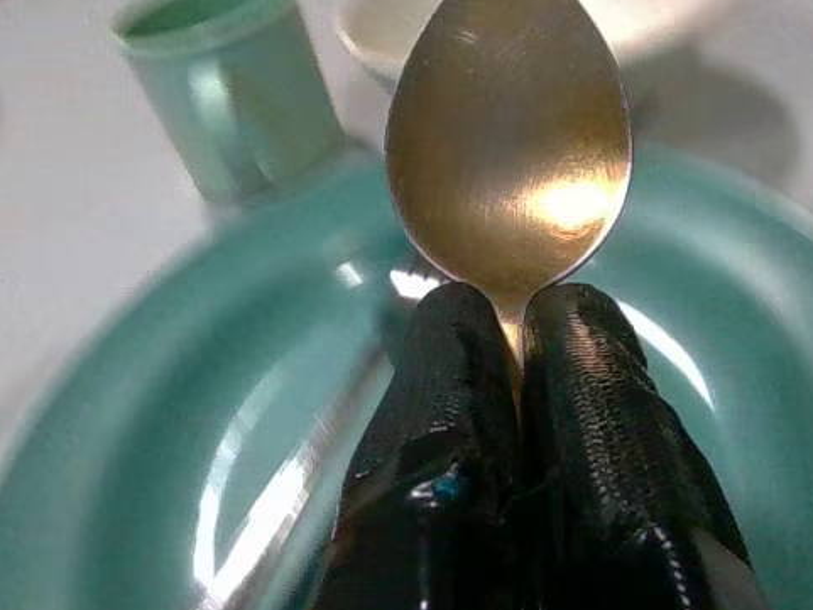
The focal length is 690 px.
Give your best guess for how wide the gold spoon is. Roughly 4.5 centimeters.
I want to know how far the gold spoon is from the camera. Roughly 11.9 centimeters.
